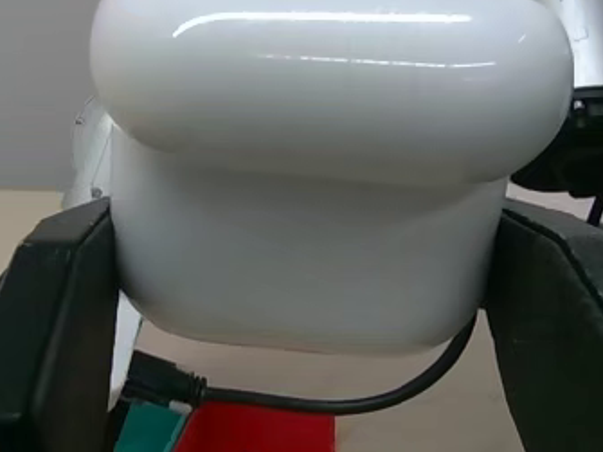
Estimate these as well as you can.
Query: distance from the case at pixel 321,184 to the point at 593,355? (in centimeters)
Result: 3.4cm.
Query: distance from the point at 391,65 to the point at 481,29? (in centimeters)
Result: 1.0cm.
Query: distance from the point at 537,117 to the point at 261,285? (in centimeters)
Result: 3.8cm.
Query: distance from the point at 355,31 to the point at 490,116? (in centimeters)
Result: 1.6cm.
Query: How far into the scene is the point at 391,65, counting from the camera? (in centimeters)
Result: 7.3cm.
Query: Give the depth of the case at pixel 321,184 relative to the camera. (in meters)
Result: 0.085m.
